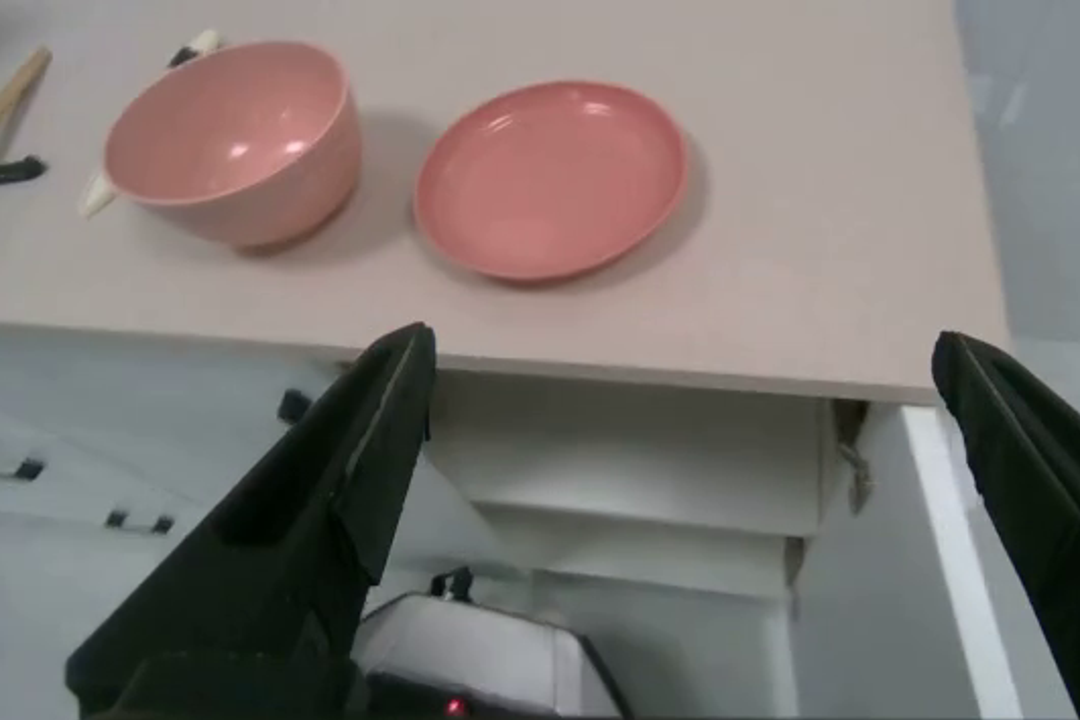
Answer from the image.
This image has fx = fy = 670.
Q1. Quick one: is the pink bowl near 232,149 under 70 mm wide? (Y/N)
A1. N

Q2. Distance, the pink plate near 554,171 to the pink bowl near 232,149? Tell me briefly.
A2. Approximately 221 mm.

